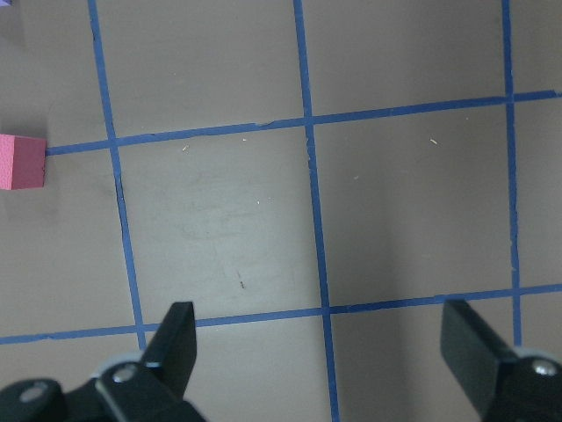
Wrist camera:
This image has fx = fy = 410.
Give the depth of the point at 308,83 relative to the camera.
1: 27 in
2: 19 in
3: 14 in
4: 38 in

2

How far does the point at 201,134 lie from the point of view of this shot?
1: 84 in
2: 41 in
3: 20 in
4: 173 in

3

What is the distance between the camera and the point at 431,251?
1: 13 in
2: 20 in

2

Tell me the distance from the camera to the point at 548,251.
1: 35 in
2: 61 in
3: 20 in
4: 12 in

3

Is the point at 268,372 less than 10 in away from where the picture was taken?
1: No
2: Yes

1

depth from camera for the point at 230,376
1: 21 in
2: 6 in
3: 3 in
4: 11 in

1

